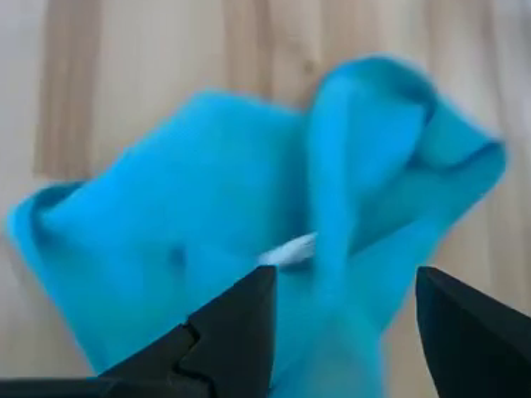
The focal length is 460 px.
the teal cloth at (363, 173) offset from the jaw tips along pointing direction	11.2 cm
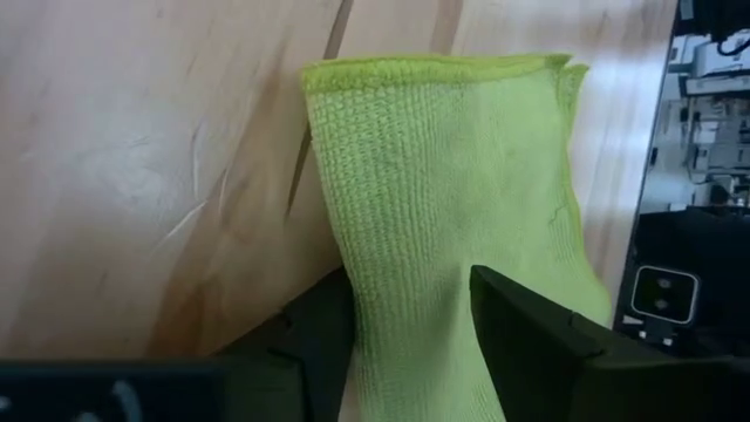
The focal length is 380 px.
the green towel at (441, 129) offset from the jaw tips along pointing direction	0.7 cm
